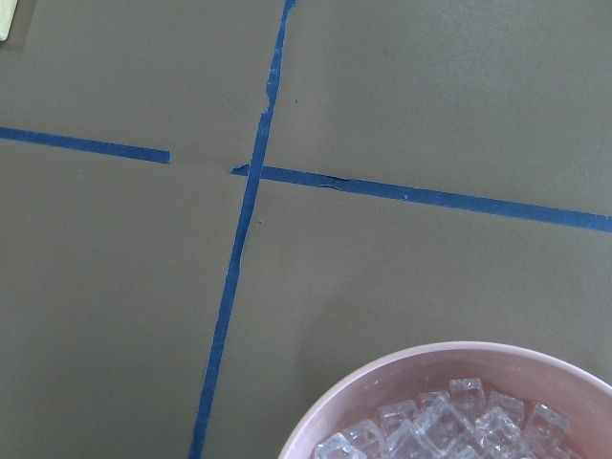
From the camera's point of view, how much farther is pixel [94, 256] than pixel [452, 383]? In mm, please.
Pixel [94, 256] is more remote from the camera than pixel [452, 383] by 88 mm.
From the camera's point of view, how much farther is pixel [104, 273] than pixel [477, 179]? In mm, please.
Pixel [104, 273] is more remote from the camera than pixel [477, 179] by 46 mm.
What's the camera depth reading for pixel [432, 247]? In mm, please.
From where the picture was taken, pixel [432, 247] is about 307 mm away.
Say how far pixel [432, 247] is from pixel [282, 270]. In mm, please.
From pixel [432, 247] to pixel [282, 270] it is 108 mm.
